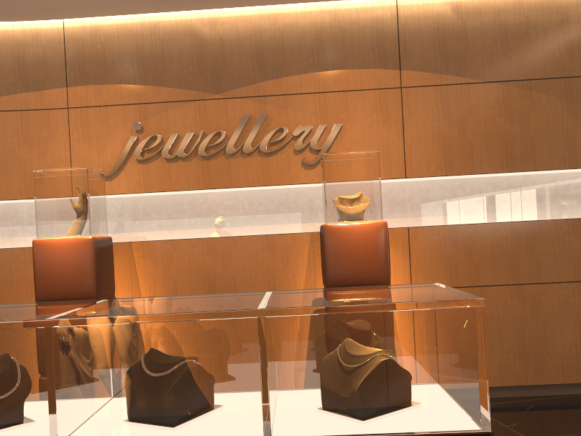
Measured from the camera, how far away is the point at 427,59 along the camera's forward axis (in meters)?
5.32

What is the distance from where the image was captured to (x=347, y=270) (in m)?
4.46

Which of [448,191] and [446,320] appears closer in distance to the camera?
[446,320]

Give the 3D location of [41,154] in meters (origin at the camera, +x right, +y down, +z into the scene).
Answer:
(-2.10, -0.53, 5.32)

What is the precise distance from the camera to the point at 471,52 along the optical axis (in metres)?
5.32

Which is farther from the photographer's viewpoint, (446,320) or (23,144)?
(23,144)

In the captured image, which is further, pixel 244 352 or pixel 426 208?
pixel 426 208

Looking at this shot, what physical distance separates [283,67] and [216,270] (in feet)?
5.82

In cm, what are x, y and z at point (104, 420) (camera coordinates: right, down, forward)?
(-53, 58, 180)

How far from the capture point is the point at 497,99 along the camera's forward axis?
17.4 feet

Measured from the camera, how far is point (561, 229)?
527 cm

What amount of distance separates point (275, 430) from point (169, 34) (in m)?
4.26

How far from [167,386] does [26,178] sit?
13.3ft

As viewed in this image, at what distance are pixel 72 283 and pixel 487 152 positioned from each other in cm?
342

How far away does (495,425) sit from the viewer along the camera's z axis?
4.55 m

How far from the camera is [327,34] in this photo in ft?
17.5

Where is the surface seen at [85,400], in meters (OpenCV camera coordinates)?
(-0.59, 0.52, 1.80)

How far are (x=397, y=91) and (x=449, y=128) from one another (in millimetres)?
525

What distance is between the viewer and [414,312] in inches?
70.8

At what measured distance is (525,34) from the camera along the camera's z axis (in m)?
5.32

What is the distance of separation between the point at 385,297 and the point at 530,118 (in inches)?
153
